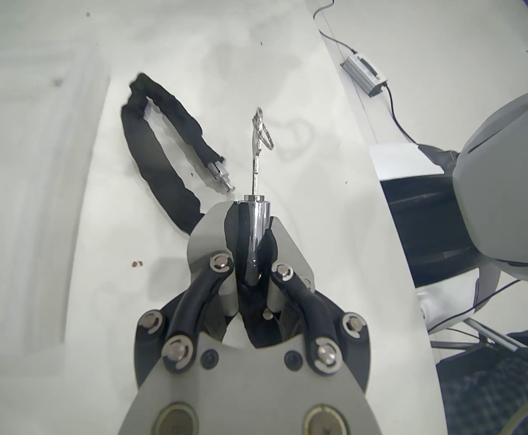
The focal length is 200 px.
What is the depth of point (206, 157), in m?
0.20
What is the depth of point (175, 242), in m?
0.19
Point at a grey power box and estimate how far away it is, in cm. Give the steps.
Position in the image: (360, 68)
Opposite edges: (348, 56), (381, 91)
Apparent span = √((381 - 348)² + (91 - 56)²) = 48 px
Physical span ≈ 28.4 cm
Distance from the camera = focal length × physical span / apparent span = 200 × 28.4 / 48 = 118.3 cm
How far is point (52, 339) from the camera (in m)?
0.15
